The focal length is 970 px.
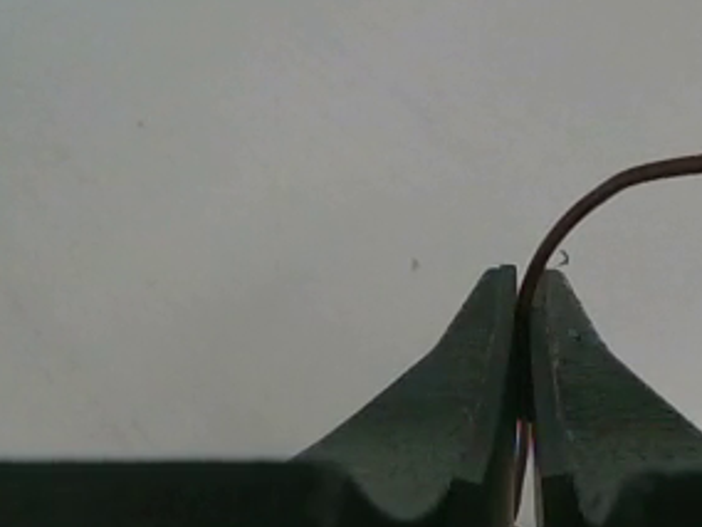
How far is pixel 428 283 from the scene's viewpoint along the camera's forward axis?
269 millimetres

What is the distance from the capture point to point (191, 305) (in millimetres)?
283

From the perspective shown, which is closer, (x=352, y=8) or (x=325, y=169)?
(x=325, y=169)

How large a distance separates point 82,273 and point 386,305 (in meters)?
0.090

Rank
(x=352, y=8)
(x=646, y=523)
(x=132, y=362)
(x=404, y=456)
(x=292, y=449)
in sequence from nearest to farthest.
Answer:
(x=646, y=523) < (x=404, y=456) < (x=292, y=449) < (x=132, y=362) < (x=352, y=8)

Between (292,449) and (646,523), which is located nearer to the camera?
(646,523)

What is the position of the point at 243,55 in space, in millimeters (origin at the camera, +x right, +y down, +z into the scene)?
(-34, -66, 316)

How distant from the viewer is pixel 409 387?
9.9 cm

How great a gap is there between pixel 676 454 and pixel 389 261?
0.198 meters

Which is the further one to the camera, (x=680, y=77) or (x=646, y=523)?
(x=680, y=77)

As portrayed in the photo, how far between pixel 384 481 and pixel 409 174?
0.705 ft

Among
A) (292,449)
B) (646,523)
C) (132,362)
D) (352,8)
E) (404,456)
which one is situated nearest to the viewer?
(646,523)

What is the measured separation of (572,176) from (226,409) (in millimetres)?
113

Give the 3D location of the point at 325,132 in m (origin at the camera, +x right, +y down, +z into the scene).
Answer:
(-0.007, -0.040, 0.297)

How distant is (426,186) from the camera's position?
281 millimetres

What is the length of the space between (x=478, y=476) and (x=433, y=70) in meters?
0.234

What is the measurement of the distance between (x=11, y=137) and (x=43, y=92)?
1.7 cm

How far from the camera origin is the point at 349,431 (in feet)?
0.294

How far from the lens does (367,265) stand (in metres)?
0.275

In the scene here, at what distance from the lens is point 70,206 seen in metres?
0.307

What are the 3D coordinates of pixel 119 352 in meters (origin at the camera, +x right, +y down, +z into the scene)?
(-0.061, 0.024, 0.283)

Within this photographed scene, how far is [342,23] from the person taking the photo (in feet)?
1.026

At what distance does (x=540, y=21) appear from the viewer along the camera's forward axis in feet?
0.971
